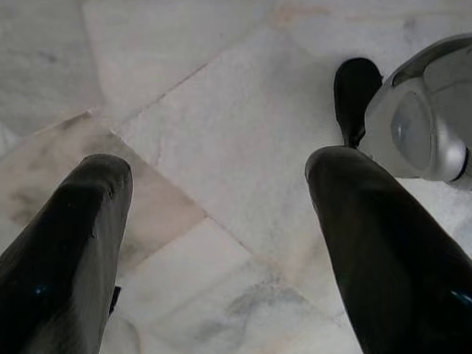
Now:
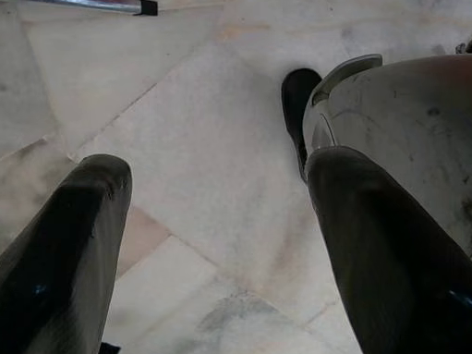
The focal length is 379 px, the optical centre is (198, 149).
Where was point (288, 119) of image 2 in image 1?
[339, 109]
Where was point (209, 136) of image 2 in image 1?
[255, 120]
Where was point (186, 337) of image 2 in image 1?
[213, 320]
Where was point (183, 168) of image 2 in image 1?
[226, 151]
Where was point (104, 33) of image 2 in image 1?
[159, 10]
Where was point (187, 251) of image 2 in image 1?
[222, 235]
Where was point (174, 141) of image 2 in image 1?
[219, 124]
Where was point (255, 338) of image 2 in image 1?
[282, 327]
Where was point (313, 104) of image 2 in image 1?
[394, 85]
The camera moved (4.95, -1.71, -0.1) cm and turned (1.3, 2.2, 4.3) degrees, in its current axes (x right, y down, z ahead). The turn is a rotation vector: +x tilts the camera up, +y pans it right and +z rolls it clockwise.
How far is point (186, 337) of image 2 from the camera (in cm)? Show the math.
Match in image 1: (213, 320)
Lens distortion: small
With the camera's turn undone = (213, 320) rotated by (-1.3, -2.2, -4.3) degrees = (212, 329)
Shift in x = 212 - 186 = 26 px
Pixels from centre = 212 - 198 = 14 px
Depth = (focal length * move right - pixels from centre * move ahead) / shift = (379 * 4.95 - 14 * (-0.1)) / 26 = (1876.05 - (-1.4)) / 26 = 1877.45 / 26 = 72.2 cm
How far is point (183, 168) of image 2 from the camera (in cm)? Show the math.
Match in image 1: (226, 151)
Lens distortion: small
With the camera's turn undone = (226, 151) rotated by (-1.3, -2.2, -4.3) degrees = (212, 158)
Shift in x = 212 - 183 = 29 px
Pixels from centre = 212 - 198 = 14 px
Depth = (focal length * move right - pixels from centre * move ahead) / shift = (379 * 4.95 - 14 * (-0.1)) / 29 = (1876.05 - (-1.4)) / 29 = 1877.45 / 29 = 64.7 cm
